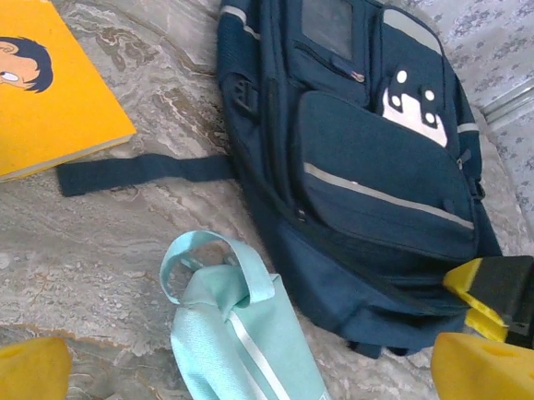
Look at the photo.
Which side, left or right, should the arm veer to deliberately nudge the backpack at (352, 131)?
right
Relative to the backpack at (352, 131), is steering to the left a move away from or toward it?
away from
